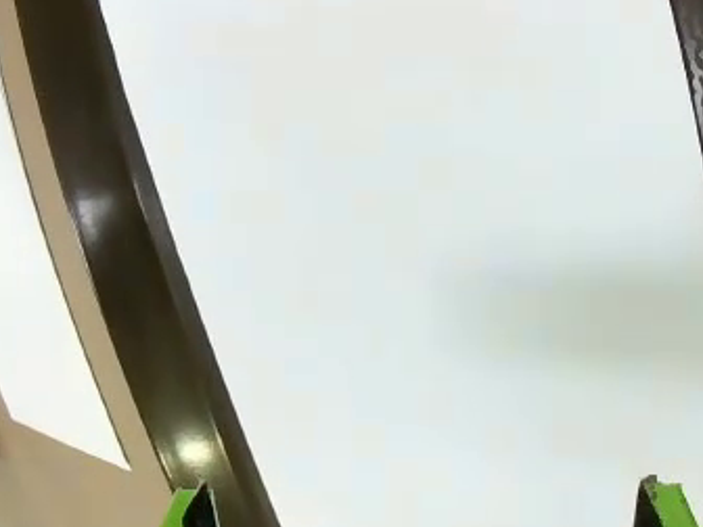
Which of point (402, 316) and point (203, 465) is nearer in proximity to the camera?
point (402, 316)

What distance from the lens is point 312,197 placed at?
0.243 m

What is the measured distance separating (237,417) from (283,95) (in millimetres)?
150

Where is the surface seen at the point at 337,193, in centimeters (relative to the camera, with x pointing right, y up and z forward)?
(-0.4, 2.2, 23.5)

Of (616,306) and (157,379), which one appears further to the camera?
(157,379)

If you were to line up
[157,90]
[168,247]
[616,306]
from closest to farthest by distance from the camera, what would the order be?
[616,306] < [157,90] < [168,247]

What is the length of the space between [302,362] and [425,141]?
107mm

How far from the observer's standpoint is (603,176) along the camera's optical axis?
0.563 feet

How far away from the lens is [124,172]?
12.24 inches

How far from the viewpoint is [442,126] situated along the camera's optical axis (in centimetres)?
20.0

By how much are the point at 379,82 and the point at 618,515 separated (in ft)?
0.469

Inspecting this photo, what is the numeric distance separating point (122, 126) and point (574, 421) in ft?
0.702

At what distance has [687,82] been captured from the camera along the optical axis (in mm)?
150

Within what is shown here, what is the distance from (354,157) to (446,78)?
1.72 inches

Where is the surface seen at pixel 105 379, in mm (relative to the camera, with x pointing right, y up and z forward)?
(-143, -66, 418)

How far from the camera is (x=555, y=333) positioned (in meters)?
0.197

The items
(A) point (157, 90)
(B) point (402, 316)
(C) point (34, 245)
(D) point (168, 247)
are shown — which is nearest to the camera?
(B) point (402, 316)

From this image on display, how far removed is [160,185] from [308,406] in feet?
0.351

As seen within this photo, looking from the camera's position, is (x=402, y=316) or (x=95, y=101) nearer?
(x=402, y=316)

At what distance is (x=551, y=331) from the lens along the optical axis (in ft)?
0.649

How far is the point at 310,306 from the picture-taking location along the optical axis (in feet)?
0.862

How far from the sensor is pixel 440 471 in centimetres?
24.7

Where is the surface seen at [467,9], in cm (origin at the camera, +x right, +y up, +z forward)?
(2.8, 6.4, 18.2)
